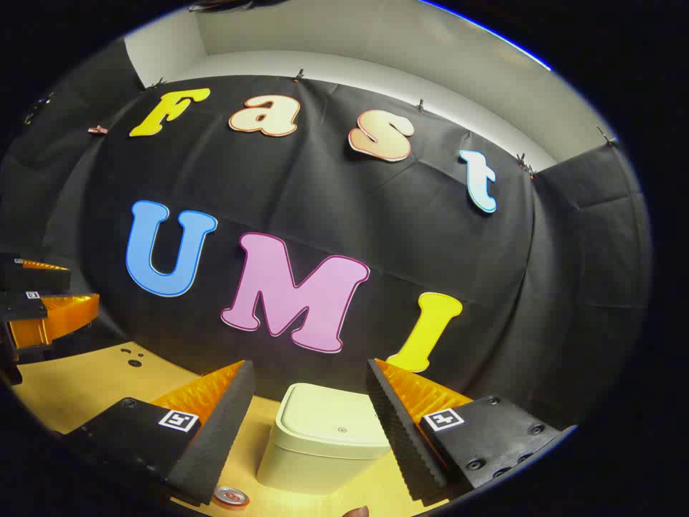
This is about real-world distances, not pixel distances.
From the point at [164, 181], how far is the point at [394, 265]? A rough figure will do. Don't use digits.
Seventy-three centimetres
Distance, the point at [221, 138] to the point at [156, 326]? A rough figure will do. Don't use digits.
Seventy-two centimetres
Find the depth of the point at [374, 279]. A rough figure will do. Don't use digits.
Sixty-one centimetres
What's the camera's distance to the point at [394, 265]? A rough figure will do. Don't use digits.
Sixty-two centimetres
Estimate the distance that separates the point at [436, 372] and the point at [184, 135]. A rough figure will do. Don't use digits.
One hundred twenty-two centimetres
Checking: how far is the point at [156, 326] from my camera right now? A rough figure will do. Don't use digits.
Fifty-four centimetres
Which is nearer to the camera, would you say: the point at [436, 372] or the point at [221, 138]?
The point at [221, 138]
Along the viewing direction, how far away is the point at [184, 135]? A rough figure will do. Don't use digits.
Fifty centimetres
